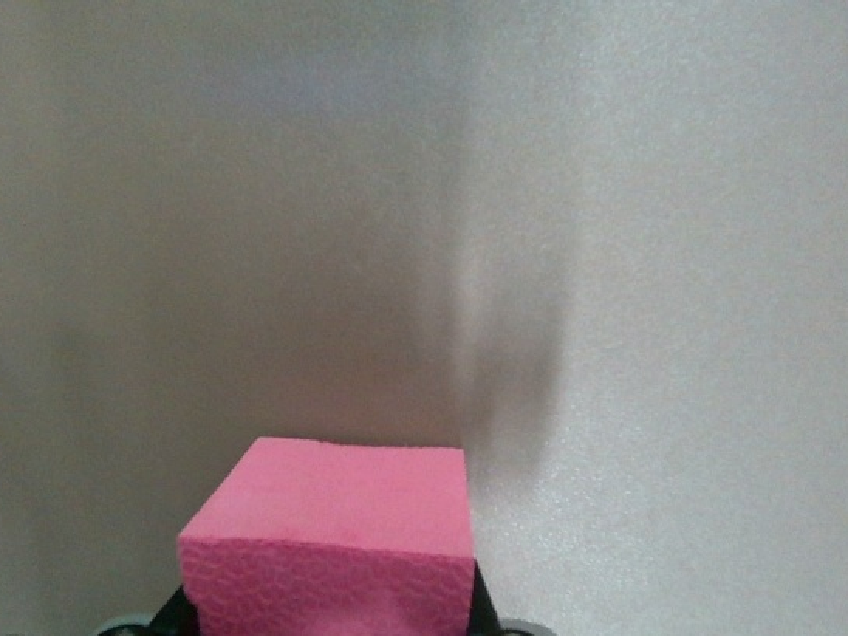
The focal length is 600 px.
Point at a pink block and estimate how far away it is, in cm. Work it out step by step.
Position in the image: (327, 557)
Endpoints: (186, 590), (471, 590)
Size in pixels = 471 − 186 = 285 px
Physical size ≈ 5.8 cm
Distance = focal length × physical size / size in pixels = 600 × 5.8 / 285 = 12.2 cm
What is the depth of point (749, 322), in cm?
15.5
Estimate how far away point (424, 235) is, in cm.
16.2
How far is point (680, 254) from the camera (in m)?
0.154
